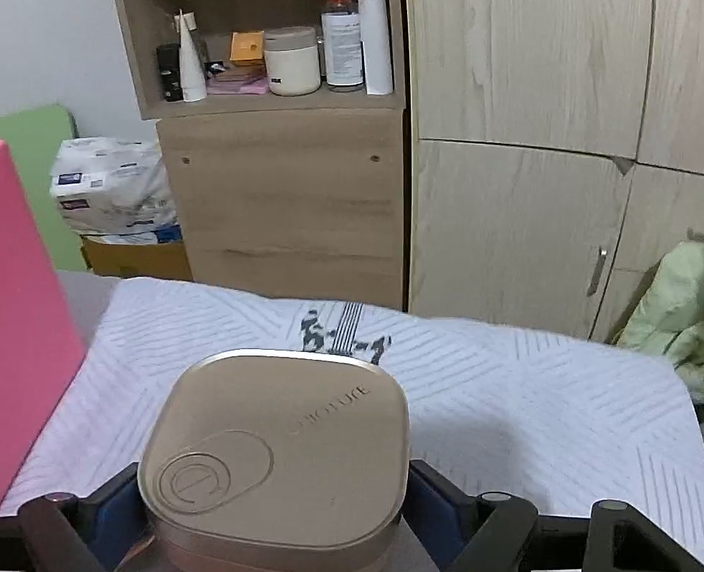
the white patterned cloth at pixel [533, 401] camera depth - 203 mm.
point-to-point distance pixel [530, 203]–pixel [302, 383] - 845 mm.
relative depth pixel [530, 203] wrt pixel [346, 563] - 794 mm.
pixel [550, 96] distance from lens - 780 mm.
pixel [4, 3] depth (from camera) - 1081 mm.
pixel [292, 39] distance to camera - 877 mm.
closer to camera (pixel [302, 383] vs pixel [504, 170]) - Pixel [302, 383].
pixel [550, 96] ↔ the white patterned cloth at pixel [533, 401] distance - 719 mm.
